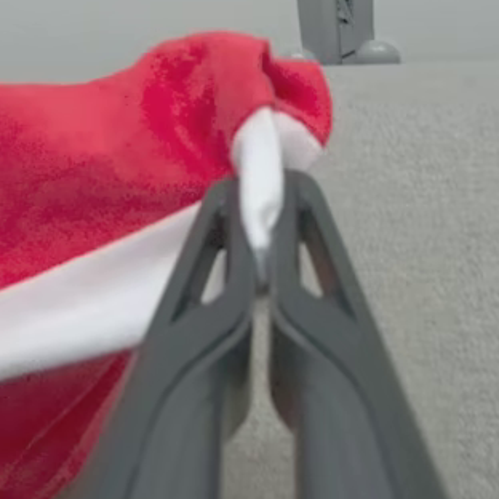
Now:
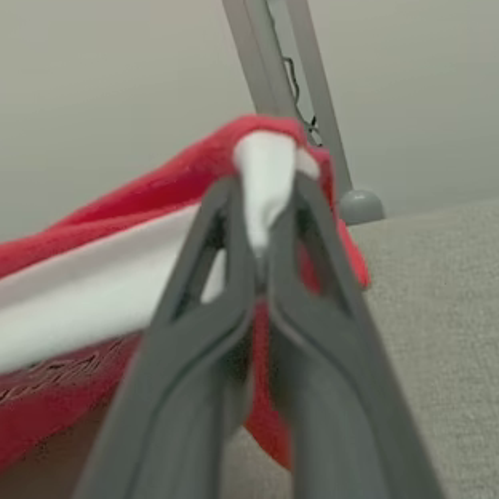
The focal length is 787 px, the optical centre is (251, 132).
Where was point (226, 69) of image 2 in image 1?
out of view
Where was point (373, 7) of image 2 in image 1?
out of view
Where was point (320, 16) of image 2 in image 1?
out of view
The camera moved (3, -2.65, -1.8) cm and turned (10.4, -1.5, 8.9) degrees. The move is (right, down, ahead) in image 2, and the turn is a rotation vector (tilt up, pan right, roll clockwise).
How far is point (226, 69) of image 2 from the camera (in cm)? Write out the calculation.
Match in image 1: out of view, so can't triangulate
Estimated depth ≈ 69.4 cm
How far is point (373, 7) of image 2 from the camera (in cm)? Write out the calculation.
Match in image 1: out of view, so can't triangulate
Estimated depth ≈ 66.5 cm
